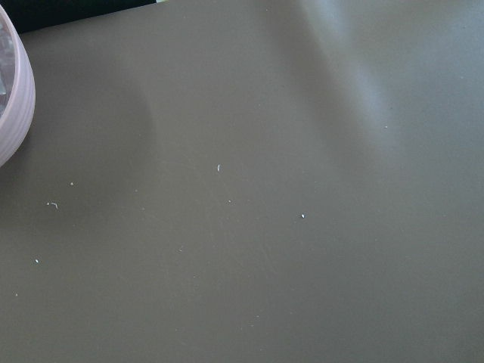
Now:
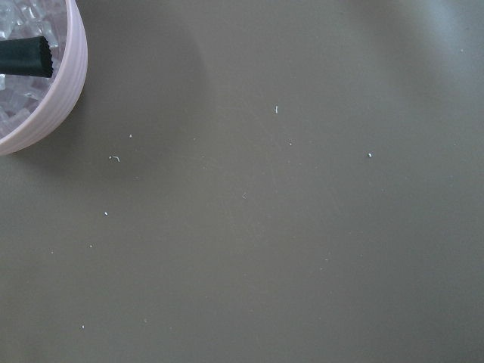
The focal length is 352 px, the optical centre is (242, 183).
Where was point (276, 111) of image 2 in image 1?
[218, 169]
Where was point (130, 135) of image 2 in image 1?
[71, 183]
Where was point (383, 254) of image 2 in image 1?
[311, 312]
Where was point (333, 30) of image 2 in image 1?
[275, 100]
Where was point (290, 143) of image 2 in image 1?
[229, 200]
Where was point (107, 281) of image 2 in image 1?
[29, 333]
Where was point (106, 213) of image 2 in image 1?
[37, 261]
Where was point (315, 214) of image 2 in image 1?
[249, 270]
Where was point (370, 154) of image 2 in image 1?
[303, 215]
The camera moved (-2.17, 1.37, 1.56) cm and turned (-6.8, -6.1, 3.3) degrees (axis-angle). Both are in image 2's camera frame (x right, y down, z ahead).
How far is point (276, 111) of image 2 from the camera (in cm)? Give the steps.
Match in image 1: (218, 169)
Lens distortion: small
Corrected for the turn = (218, 169) rotated by (6.8, 6.1, -3.3) degrees = (253, 127)
Shift in x = 253 − 276 = -23 px
Pixels from centre = 253 − 242 = 11 px
Depth = (focal length × move right − pixels from centre × move ahead) ÷ shift = (352 × (-2.17) − 11 × 1.56) ÷ (-23) = (-763.84 − 17.16) ÷ (-23) = -781 ÷ (-23) = 34.0 cm
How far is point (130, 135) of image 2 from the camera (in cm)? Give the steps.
Match in image 1: (71, 183)
Lens distortion: small
Corrected for the turn = (71, 183) rotated by (6.8, 6.1, -3.3) degrees = (114, 150)
Shift in x = 114 − 130 = -16 px
Pixels from centre = 114 − 242 = -128 px
Depth = (focal length × move right − pixels from centre × move ahead) ÷ shift = (352 × (-2.17) − (-128) × 1.56) ÷ (-16) = (-763.84 − (-199.68)) ÷ (-16) = -564.16 ÷ (-16) = 35.3 cm
